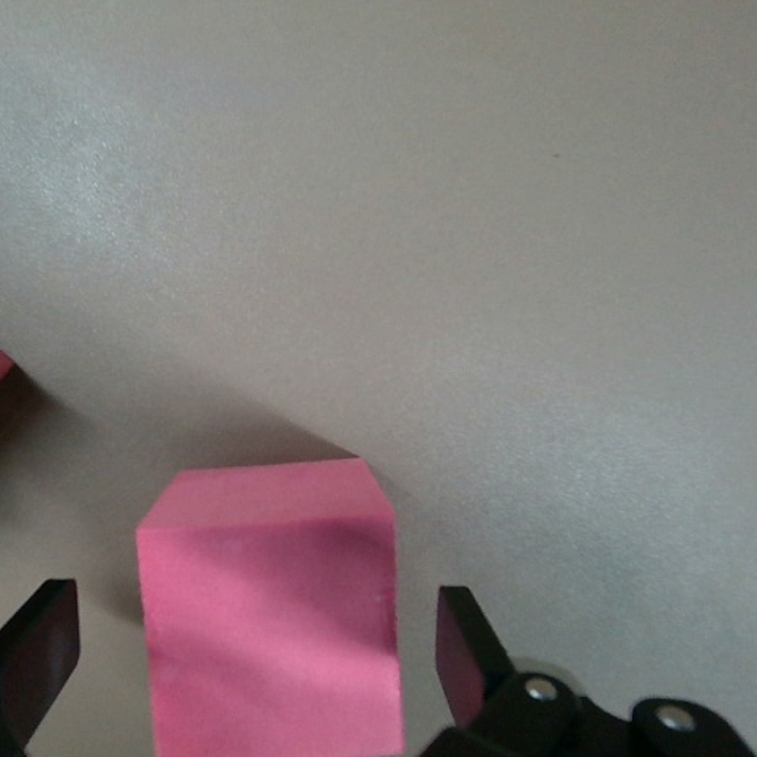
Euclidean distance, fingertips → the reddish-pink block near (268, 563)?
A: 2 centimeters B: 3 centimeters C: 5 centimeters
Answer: B
